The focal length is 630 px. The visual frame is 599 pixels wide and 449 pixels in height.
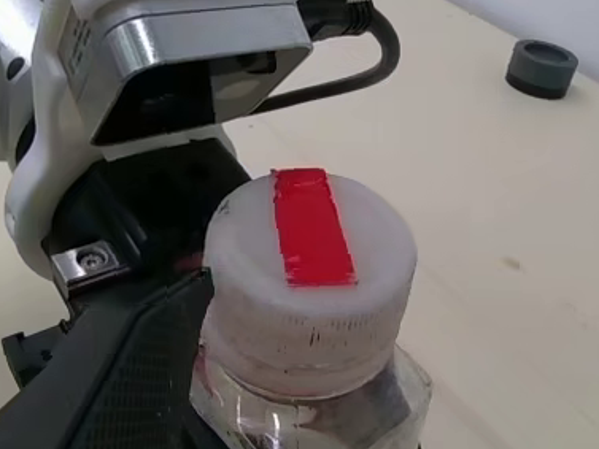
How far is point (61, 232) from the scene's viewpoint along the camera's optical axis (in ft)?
0.559

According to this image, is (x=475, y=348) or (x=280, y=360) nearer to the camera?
(x=280, y=360)

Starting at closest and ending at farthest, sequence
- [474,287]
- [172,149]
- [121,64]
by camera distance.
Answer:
[121,64], [172,149], [474,287]

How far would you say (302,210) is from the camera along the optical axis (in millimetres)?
126

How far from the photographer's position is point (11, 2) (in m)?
0.197

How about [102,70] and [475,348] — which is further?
[475,348]

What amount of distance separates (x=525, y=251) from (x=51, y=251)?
11.91 inches

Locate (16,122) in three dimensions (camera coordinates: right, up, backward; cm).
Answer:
(-8.3, 3.0, -19.4)

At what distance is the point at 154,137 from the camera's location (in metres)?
0.162

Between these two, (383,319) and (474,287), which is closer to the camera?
(383,319)

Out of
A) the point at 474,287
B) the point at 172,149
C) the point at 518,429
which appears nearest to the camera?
the point at 172,149

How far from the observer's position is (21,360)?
15.1 cm

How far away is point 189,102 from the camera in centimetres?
13.5

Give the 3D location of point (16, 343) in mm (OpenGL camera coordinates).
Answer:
(-67, -29, -156)

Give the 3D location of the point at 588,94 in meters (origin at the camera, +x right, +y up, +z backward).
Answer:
(0.292, 0.132, -0.608)

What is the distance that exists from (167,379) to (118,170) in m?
0.089

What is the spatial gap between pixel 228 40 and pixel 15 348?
9.1 cm

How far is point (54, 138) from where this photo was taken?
0.153m

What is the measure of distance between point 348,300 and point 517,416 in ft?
0.705

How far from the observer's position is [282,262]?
117 mm

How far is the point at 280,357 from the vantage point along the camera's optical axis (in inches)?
4.59

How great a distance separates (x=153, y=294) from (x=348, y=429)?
5.7cm
